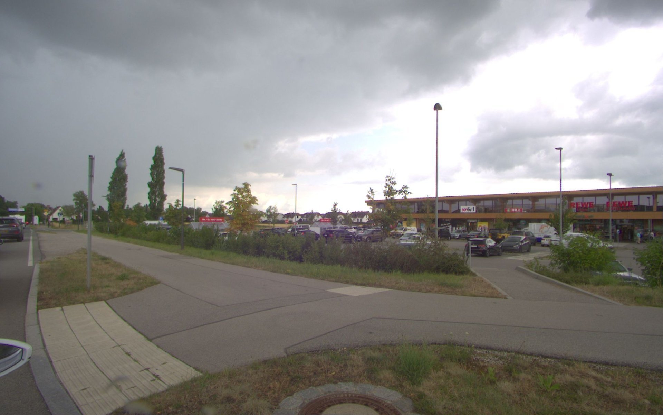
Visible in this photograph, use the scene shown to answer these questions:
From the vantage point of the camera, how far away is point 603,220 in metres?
54.2

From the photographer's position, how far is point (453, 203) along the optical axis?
78936 mm

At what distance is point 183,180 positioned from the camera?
1712cm

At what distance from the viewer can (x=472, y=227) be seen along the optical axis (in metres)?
74.2

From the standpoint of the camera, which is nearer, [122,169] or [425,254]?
[425,254]

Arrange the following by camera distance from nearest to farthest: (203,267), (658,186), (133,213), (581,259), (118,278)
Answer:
(118,278), (203,267), (581,259), (133,213), (658,186)

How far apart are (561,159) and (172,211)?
116 ft

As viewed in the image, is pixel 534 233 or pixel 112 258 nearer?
pixel 112 258

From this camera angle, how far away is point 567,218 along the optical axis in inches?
1057

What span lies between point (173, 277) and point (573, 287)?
9584 millimetres

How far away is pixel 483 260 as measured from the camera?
81.4 ft

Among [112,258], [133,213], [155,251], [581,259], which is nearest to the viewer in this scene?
[581,259]

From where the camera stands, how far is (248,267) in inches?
430

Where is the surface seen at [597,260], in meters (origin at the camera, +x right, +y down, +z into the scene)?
(8.67, 1.46, 11.04)

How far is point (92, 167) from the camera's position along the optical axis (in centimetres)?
690

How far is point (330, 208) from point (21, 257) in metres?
36.0

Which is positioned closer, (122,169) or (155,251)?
(155,251)

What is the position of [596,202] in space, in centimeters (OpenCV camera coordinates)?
(4551, -181, 5828)

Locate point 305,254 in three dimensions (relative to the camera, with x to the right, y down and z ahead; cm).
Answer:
(-134, 195, 1710)

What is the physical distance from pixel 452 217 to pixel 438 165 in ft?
180

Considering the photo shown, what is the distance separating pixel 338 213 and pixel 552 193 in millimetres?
41258

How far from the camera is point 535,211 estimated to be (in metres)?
65.0

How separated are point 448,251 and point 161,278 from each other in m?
8.16
